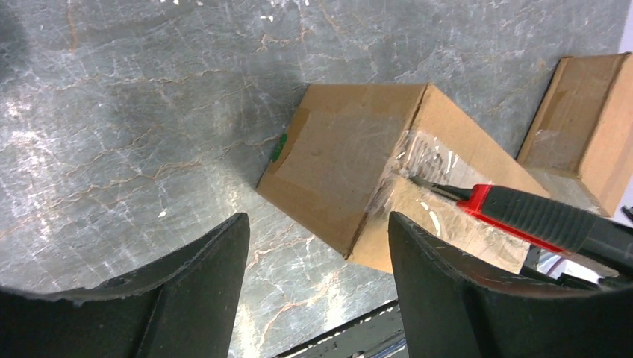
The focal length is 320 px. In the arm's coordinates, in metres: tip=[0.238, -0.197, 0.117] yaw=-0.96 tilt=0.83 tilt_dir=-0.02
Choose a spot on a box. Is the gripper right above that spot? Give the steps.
Box: pixel (336, 164)
Going straight down, the gripper lands at: (239, 175)
Error right in the picture ~ 0.030 m
Error up in the picture ~ 0.018 m
Picture right, in the arm's axes = (cos(yaw), sin(yaw)) = (cos(-0.96), sin(-0.96)) = (0.574, -0.819)
Picture up, in the arm's axes = (-sin(yaw), cos(yaw)) = (0.819, 0.574)
Move = error right * picture right + error up * picture up = 0.030 * (0.574, -0.819) + 0.018 * (0.819, 0.574) = (0.032, -0.014) m
New position = tip + move = (0.238, -0.197) + (0.032, -0.014) = (0.270, -0.211) m
Length of the move = sqrt(0.032**2 + (-0.014)**2) = 0.035 m
Lined up (within 0.02 m)? 0.035 >= 0.02, so no
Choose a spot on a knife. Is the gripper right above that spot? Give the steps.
Knife: pixel (537, 216)
Going straight down, the gripper lands at: (239, 175)
Error right in the picture ~ 0.061 m
Error up in the picture ~ 0.010 m (as if seen from straight overhead; perspective puts the point's pixel below the landing spot)
Picture right, in the arm's axes = (cos(yaw), sin(yaw)) = (cos(-0.96), sin(-0.96)) = (0.574, -0.819)
Picture up, in the arm's axes = (-sin(yaw), cos(yaw)) = (0.819, 0.574)
Move = error right * picture right + error up * picture up = 0.061 * (0.574, -0.819) + 0.010 * (0.819, 0.574) = (0.043, -0.044) m
New position = tip + move = (0.238, -0.197) + (0.043, -0.044) = (0.281, -0.241) m
Length of the move = sqrt(0.043**2 + (-0.044)**2) = 0.062 m
Lined up (within 0.02 m)? 0.062 >= 0.02, so no
